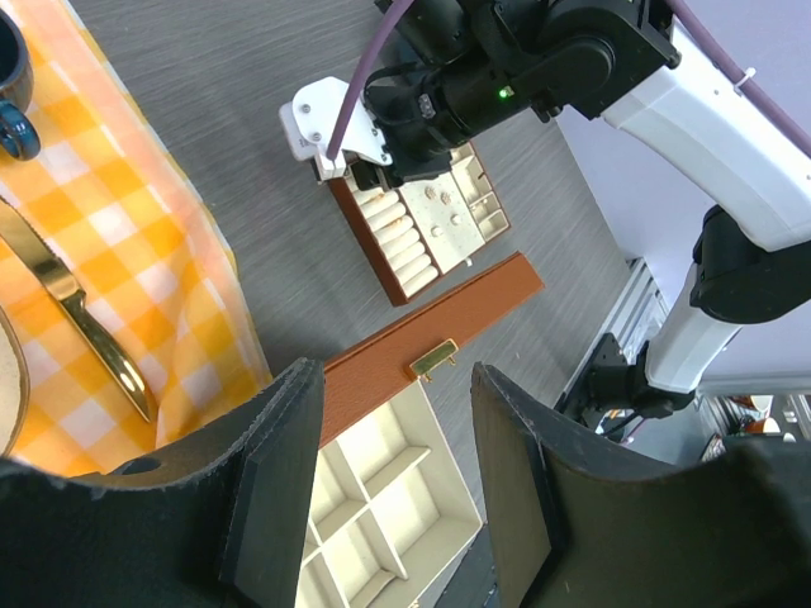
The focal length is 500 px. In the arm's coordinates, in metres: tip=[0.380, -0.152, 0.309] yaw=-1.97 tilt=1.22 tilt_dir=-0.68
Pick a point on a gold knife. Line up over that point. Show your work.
Gold knife: pixel (27, 243)
Spot straight below the gripper: (178, 405)
Gap right in the image ≈ -0.101 m
Gap up in the image ≈ 0.106 m
Image right, in the arm's axes = (cos(yaw), sin(yaw)) = (cos(-1.97), sin(-1.97)) = (-0.389, -0.921)
Image up, in the arm's axes = (-sin(yaw), cos(yaw)) = (0.921, -0.389)
Move = gap right × image right + gap up × image up = -0.101 × (-0.389, -0.921) + 0.106 × (0.921, -0.389) = (0.137, 0.052) m
Target = tip + move = (0.380, -0.152) + (0.137, 0.052) = (0.517, -0.100) m
Length of the move = √(0.137² + 0.052²) = 0.147 m
Lined up before moving (within 0.02 m)? 0.147 ≥ 0.02, so no
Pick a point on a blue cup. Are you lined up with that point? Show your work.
Blue cup: pixel (18, 133)
Spot straight below the gripper: (178, 405)
Gap right in the image ≈ -0.114 m
Gap up in the image ≈ 0.157 m
Image right, in the arm's axes = (cos(yaw), sin(yaw)) = (cos(-1.97), sin(-1.97)) = (-0.389, -0.921)
Image up, in the arm's axes = (-sin(yaw), cos(yaw)) = (0.921, -0.389)
Move = gap right × image right + gap up × image up = -0.114 × (-0.389, -0.921) + 0.157 × (0.921, -0.389) = (0.189, 0.044) m
Target = tip + move = (0.380, -0.152) + (0.189, 0.044) = (0.569, -0.108) m
Length of the move = √(0.189² + 0.044²) = 0.194 m
Lined up (within 0.02 m)? 0.194 ≥ 0.02, so no
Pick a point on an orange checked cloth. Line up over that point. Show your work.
Orange checked cloth: pixel (105, 195)
Spot straight below the gripper: (178, 405)
Gap right in the image ≈ -0.061 m
Gap up in the image ≈ 0.152 m
Image right, in the arm's axes = (cos(yaw), sin(yaw)) = (cos(-1.97), sin(-1.97)) = (-0.389, -0.921)
Image up, in the arm's axes = (-sin(yaw), cos(yaw)) = (0.921, -0.389)
Move = gap right × image right + gap up × image up = -0.061 × (-0.389, -0.921) + 0.152 × (0.921, -0.389) = (0.164, -0.003) m
Target = tip + move = (0.380, -0.152) + (0.164, -0.003) = (0.544, -0.155) m
Length of the move = √(0.164² + (-0.003)²) = 0.164 m
Lined up before moving (within 0.02 m)? 0.164 ≥ 0.02, so no
